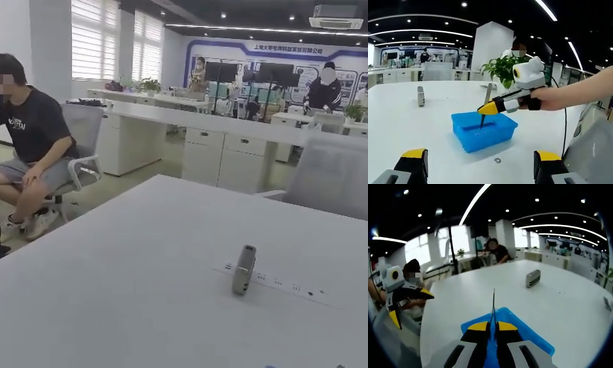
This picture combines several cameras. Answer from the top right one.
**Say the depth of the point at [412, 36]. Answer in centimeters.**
354.6 centimeters

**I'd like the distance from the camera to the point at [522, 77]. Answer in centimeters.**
25.0 centimeters

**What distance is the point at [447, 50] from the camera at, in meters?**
4.469 meters

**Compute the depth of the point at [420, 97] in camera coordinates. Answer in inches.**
16.0 inches

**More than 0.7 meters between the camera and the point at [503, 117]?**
nope

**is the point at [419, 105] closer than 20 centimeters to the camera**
nope

